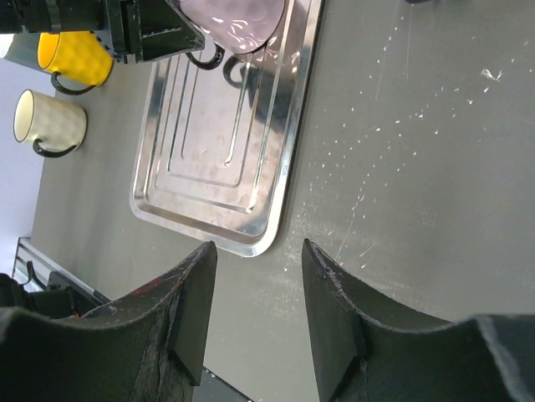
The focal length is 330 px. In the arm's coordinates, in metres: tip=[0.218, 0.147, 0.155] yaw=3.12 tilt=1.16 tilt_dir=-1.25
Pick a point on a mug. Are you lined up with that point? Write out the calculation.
Mug: at (238, 20)
Spot straight below the gripper: (369, 254)
Offset right in the picture: about -0.099 m
Offset up in the picture: about 0.224 m
Picture right, in the arm's axes = (cos(yaw), sin(yaw)) = (cos(3.12), sin(3.12)) = (-1.000, 0.022)
Picture up, in the arm's axes = (-sin(yaw), cos(yaw)) = (-0.022, -1.000)
Move = offset right * picture right + offset up * picture up = -0.099 * (-1.000, 0.022) + 0.224 * (-0.022, -1.000) = (0.094, -0.226) m
Target = tip + move = (0.218, 0.147) + (0.094, -0.226) = (0.312, -0.079) m
Length of the move = sqrt(0.094^2 + (-0.226)^2) = 0.245 m
Lined up (within 0.02 m)? 0.245 >= 0.02, so no
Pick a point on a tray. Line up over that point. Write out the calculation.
Tray: at (210, 167)
Spot straight below the gripper: (369, 254)
Offset right in the picture: about -0.181 m
Offset up in the picture: about 0.101 m
Picture right, in the arm's axes = (cos(yaw), sin(yaw)) = (cos(3.12), sin(3.12)) = (-1.000, 0.022)
Picture up, in the arm's axes = (-sin(yaw), cos(yaw)) = (-0.022, -1.000)
Move = offset right * picture right + offset up * picture up = -0.181 * (-1.000, 0.022) + 0.101 * (-0.022, -1.000) = (0.179, -0.105) m
Target = tip + move = (0.218, 0.147) + (0.179, -0.105) = (0.397, 0.042) m
Length of the move = sqrt(0.179^2 + (-0.105)^2) = 0.208 m
Already lined up (within 0.02 m)? 0.208 >= 0.02, so no
